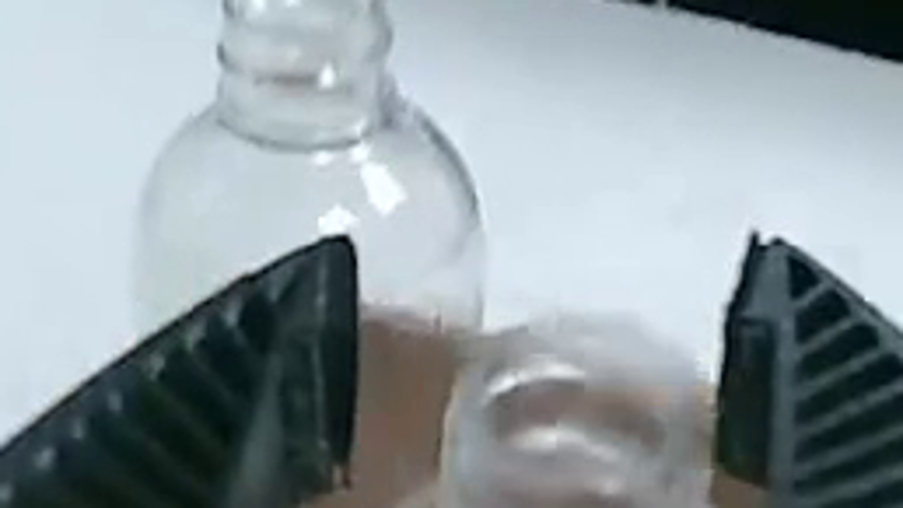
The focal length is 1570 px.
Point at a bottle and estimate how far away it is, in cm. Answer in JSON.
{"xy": [313, 148], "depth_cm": 17.6}
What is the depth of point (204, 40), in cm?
42.5
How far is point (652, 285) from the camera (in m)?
0.33
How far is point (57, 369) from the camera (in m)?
0.30
